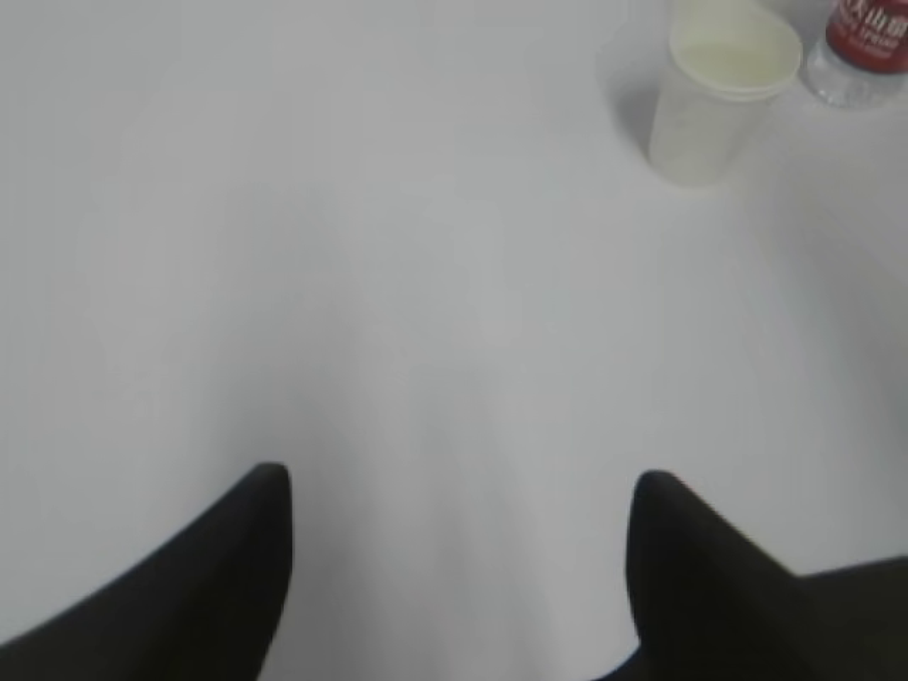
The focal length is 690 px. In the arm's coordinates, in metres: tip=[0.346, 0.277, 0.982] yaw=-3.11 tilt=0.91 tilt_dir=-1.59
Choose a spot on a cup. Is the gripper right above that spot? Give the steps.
Cup: at (721, 88)
Going straight down, the gripper lands at: (433, 656)
Gap right in the picture ≈ 0.145 m
Gap up in the picture ≈ 0.269 m
Picture right, in the arm's axes = (cos(yaw), sin(yaw)) = (cos(-3.11), sin(-3.11)) = (-1.000, -0.032)
Picture up, in the arm's axes = (-sin(yaw), cos(yaw)) = (0.032, -1.000)
Move = gap right · picture right + gap up · picture up = 0.145 · (-1.000, -0.032) + 0.269 · (0.032, -1.000) = (-0.136, -0.274) m
New position = tip + move = (0.346, 0.277) + (-0.136, -0.274) = (0.210, 0.003) m
Distance to move = √((-0.136)² + (-0.274)²) = 0.306 m
Lined up (within 0.02 m)? 0.306 ≥ 0.02, so no
